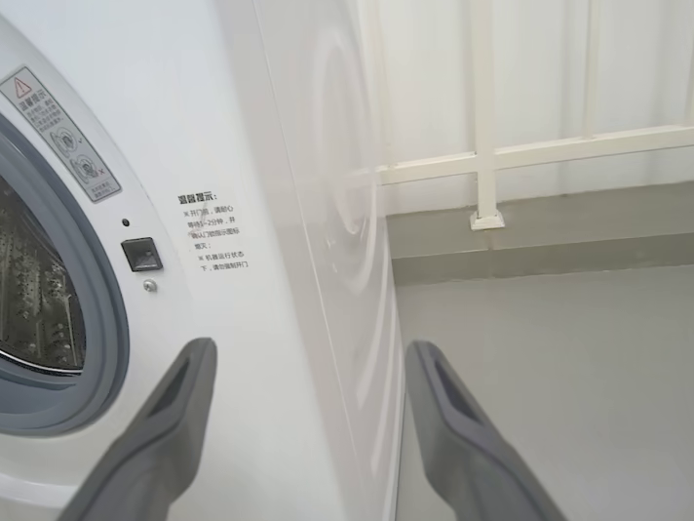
**From where the camera sits, does the white railing at pixel x=647, y=135 lie nearer than pixel x=250, y=89? Return a boolean.**
false

**Find the distance between pixel x=331, y=476 and the camera.**
33.1 cm

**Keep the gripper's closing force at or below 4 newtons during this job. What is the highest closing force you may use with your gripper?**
I may use at most 4 newtons of closing force.

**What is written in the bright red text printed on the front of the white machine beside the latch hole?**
That text is dark, not bright red.

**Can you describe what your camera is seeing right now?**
A white front-loading washing machine with its door opening in view stands on a grey floor near a pale railing, with two grey gripper fingers in the foreground.

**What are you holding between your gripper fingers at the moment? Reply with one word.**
Nothing

